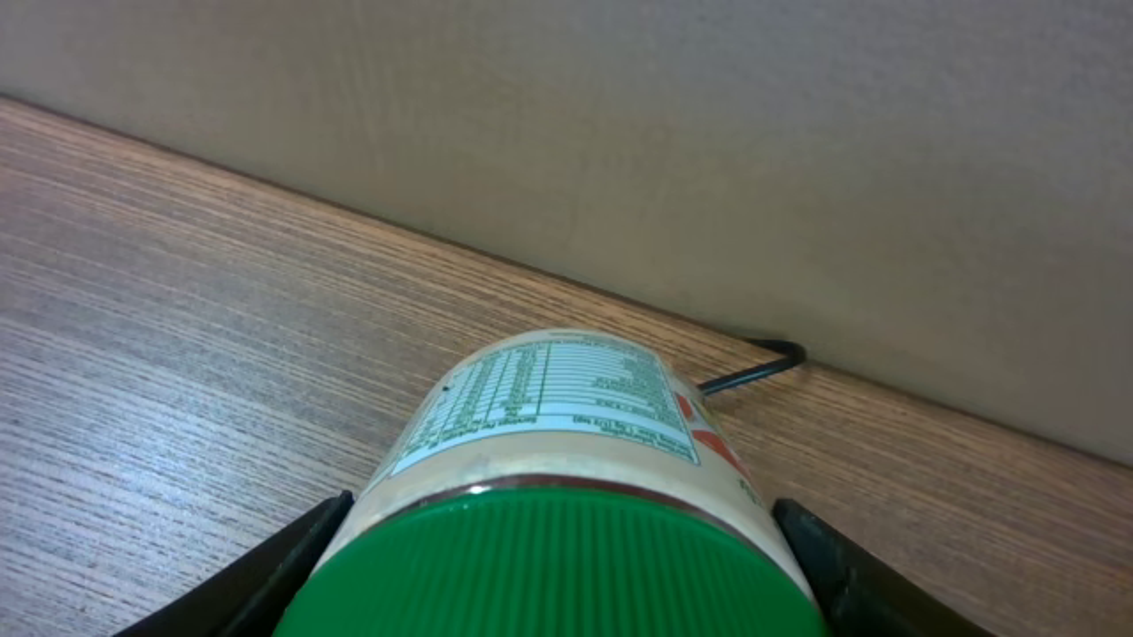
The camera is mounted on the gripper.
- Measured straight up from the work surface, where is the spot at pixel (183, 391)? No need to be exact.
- 0.00m.
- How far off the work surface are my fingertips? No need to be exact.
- 0.13m.
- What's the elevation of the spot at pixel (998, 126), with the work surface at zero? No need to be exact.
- 0.13m.
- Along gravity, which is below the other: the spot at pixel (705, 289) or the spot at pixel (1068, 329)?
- The spot at pixel (705, 289).
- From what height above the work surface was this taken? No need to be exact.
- 0.23m.
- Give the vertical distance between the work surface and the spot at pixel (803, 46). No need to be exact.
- 0.14m.
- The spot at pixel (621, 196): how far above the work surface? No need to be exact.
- 0.06m.
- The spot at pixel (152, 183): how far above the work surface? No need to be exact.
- 0.00m.
